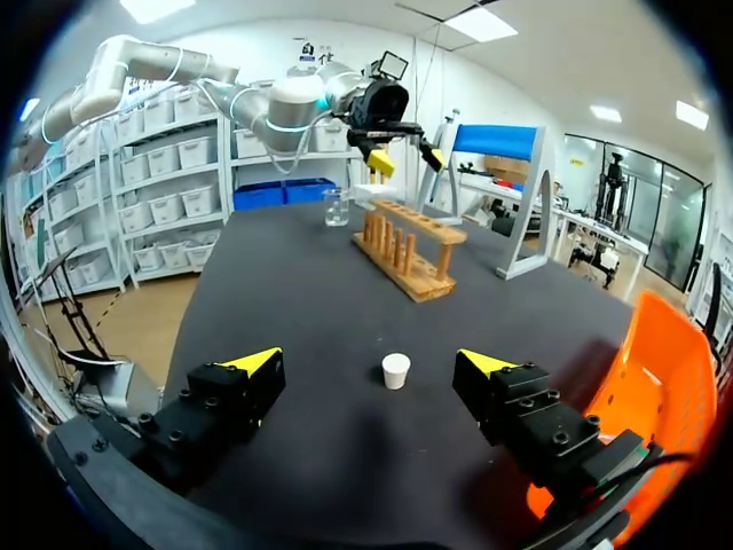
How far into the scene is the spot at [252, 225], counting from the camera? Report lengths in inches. 23.7
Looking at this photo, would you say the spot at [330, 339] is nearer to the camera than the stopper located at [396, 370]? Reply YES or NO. NO
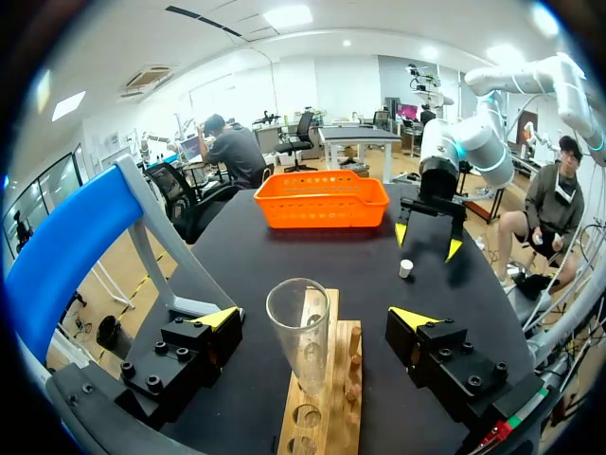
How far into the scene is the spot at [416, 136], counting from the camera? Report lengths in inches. 147.6
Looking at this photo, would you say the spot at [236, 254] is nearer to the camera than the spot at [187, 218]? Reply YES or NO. YES
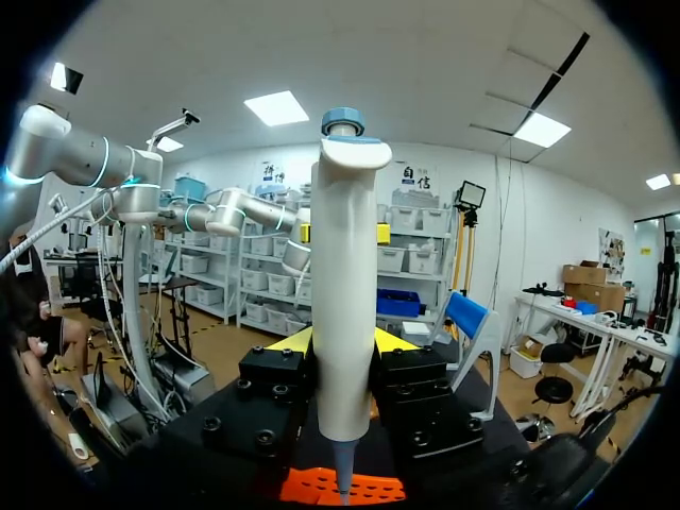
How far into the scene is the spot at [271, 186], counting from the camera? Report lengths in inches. 119.6
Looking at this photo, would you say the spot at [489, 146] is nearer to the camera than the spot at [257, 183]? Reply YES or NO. YES
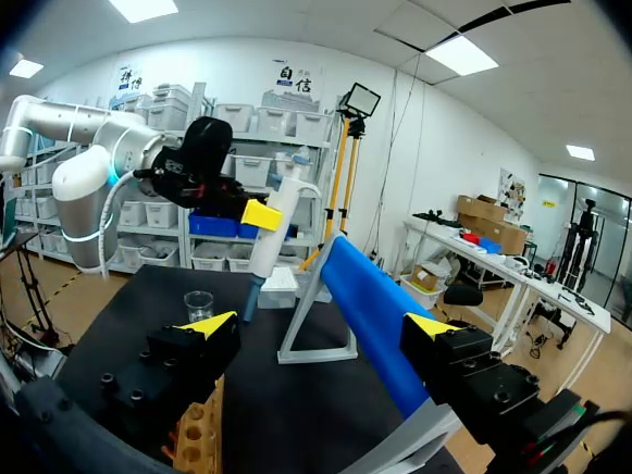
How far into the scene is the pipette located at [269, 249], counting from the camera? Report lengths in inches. 10.3
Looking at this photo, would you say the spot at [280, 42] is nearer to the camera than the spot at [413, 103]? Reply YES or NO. YES
